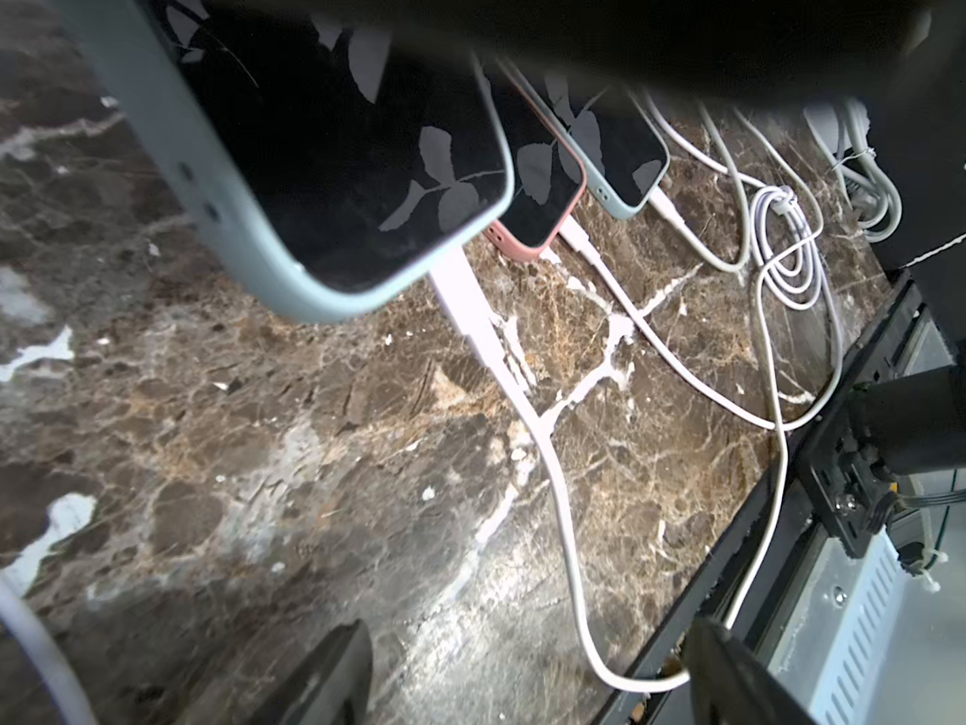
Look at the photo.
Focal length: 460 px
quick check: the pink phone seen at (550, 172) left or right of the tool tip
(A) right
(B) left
A
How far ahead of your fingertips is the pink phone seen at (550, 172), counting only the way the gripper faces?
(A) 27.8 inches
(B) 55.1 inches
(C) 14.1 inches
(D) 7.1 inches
D
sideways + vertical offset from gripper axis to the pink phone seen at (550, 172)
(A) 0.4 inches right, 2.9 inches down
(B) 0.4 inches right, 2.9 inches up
B
